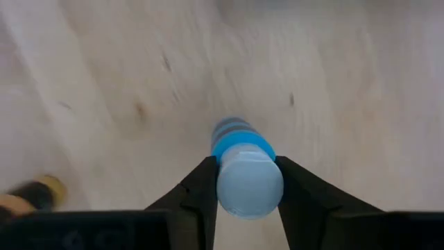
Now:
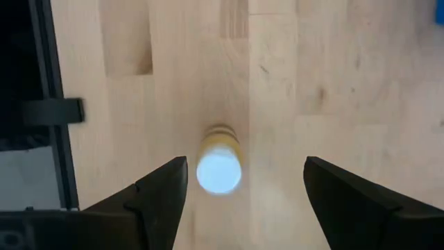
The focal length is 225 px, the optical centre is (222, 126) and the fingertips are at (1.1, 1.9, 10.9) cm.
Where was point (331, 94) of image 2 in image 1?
[153, 107]
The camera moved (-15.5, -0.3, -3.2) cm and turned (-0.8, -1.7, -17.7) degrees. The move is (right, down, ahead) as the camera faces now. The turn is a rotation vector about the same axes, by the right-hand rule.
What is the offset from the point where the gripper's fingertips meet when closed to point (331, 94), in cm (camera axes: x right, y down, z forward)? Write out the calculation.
Match in image 1: (153, 107)
Lens distortion: small
Corrected for the turn = (153, 107) rotated by (0.8, 1.7, 17.7) degrees = (169, 85)
Disparity in x = 169 - 331 = -162 px
Pixels from centre = 169 - 222 = -53 px
Depth = (focal length * move right - pixels from centre * move ahead) / disparity = (225 * (-15.5) - (-53) * (-3.2)) / (-162) = (-3487.5 - 169.6) / (-162) = -3657.1 / (-162) = 22.6 cm
Right of the camera = (x - centre x) * depth / focal length = (331 - 222) * 22.6 / 225 = 10.9 cm
Down from the camera = (y - centre y) * depth / focal length = (94 - 126) * 22.6 / 225 = -3.2 cm
From the fingertips = (right, down, depth) - fingertips = (10.9, -3.2, 22.6) - (1.1, 1.9, 10.9) = (9.8, -5.1, 11.7) cm
Is that point where the fingertips would close? no
